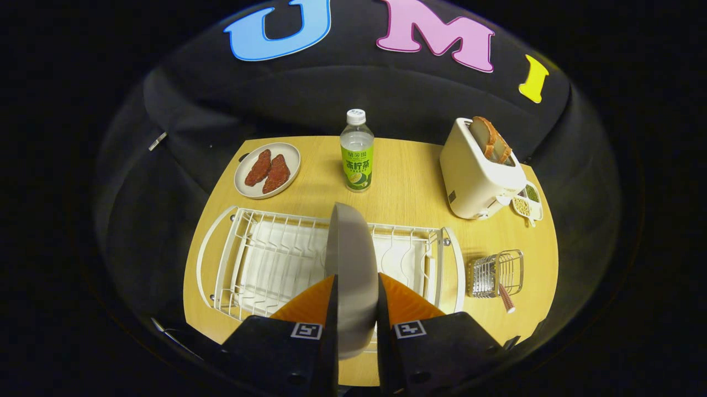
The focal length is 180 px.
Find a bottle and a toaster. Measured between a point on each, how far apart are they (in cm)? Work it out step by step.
Bottle: at (357, 151), depth ≈ 29.0 cm
Toaster: at (478, 173), depth ≈ 26.0 cm
Offset in the image plane ≈ 21.4 cm
Depth offset = 29.0 - 26.0 = 3.0 cm
Straight-line distance = √(offset in the image plane² + depth offset²) = √(21.4² + 3.0²) = 21.6 cm
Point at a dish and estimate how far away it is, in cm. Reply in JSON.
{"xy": [268, 170], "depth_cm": 43.2}
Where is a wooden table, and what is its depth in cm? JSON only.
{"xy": [409, 182], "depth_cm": 42.9}
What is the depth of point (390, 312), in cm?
8.5
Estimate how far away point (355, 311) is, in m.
0.090
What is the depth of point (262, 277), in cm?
30.4
